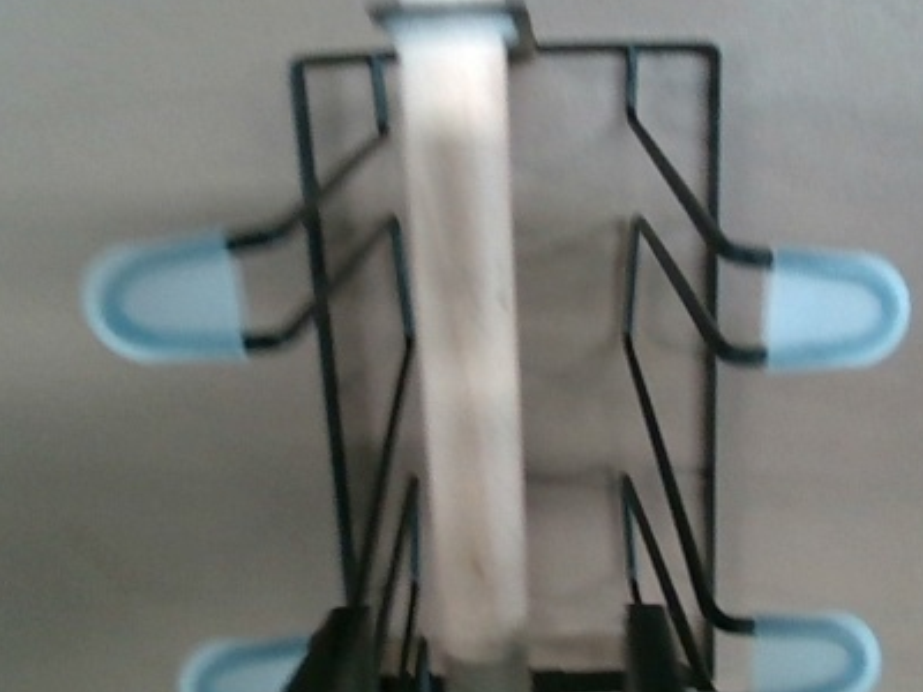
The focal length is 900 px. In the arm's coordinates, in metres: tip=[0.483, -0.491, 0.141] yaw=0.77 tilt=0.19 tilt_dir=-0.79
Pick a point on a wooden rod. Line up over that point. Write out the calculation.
Wooden rod: at (462, 331)
Where the gripper would land: (500, 649)
Error right in the picture ≈ -0.003 m
Error up in the picture ≈ 0.061 m
Picture right, in the arm's axes = (cos(yaw), sin(yaw)) = (cos(0.77), sin(0.77)) = (0.718, 0.696)
Picture up, in the arm's axes = (-sin(yaw), cos(yaw)) = (-0.696, 0.718)
Move = error right × picture right + error up × picture up = -0.003 × (0.718, 0.696) + 0.061 × (-0.696, 0.718) = (-0.045, 0.042) m
New position = tip + move = (0.483, -0.491) + (-0.045, 0.042) = (0.438, -0.449) m
Length of the move = √((-0.045)² + 0.042²) = 0.062 m
Lined up before the move (within 0.02 m)? 0.062 ≥ 0.02, so no
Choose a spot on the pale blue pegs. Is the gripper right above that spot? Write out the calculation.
Pale blue pegs: at (831, 312)
Where the gripper would land: (500, 649)
Error right in the picture ≈ 0.062 m
Error up in the picture ≈ 0.060 m
Picture right, in the arm's axes = (cos(yaw), sin(yaw)) = (cos(0.77), sin(0.77)) = (0.718, 0.696)
Picture up, in the arm's axes = (-sin(yaw), cos(yaw)) = (-0.696, 0.718)
Move = error right × picture right + error up × picture up = 0.062 × (0.718, 0.696) + 0.060 × (-0.696, 0.718) = (0.003, 0.086) m
New position = tip + move = (0.483, -0.491) + (0.003, 0.086) = (0.486, -0.405) m
Length of the move = √(0.003² + 0.086²) = 0.086 m
Lined up (within 0.02 m)? 0.086 ≥ 0.02, so no
